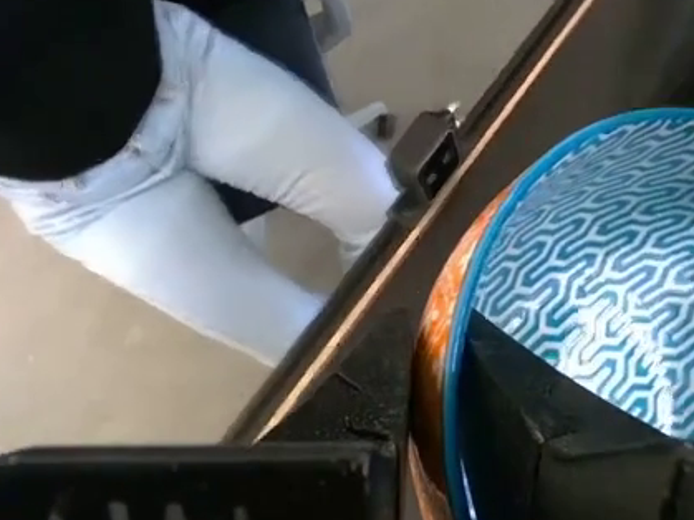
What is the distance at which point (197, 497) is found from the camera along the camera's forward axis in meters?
0.04

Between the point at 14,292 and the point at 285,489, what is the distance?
1.80 meters

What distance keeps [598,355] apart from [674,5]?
1.215 feet

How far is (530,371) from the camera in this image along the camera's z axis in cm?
7.3

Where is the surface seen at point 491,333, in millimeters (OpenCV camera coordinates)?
(24, 12, 88)

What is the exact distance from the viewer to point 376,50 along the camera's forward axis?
1415 mm

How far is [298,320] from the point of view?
816 millimetres

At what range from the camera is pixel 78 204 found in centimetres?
71.5

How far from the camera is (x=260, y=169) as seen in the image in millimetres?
739

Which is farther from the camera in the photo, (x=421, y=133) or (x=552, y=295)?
(x=421, y=133)

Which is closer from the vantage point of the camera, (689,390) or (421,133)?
(689,390)

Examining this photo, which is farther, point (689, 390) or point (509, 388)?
point (689, 390)

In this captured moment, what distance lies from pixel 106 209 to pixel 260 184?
199 mm

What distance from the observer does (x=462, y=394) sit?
0.275 ft

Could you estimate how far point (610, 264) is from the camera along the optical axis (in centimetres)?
13.0

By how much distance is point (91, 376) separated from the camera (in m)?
1.40

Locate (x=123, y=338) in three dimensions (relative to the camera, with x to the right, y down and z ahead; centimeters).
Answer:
(-55.9, 19.7, 141.0)

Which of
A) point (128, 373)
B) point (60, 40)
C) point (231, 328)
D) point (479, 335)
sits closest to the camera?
point (479, 335)

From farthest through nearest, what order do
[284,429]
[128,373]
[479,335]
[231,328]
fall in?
[128,373]
[231,328]
[479,335]
[284,429]

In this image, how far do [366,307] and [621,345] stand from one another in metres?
0.24

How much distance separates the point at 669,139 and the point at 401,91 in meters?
1.30

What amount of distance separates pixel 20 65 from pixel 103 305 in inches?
39.10

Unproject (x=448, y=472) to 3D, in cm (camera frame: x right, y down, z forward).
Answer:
(1.5, 3.2, 8.0)
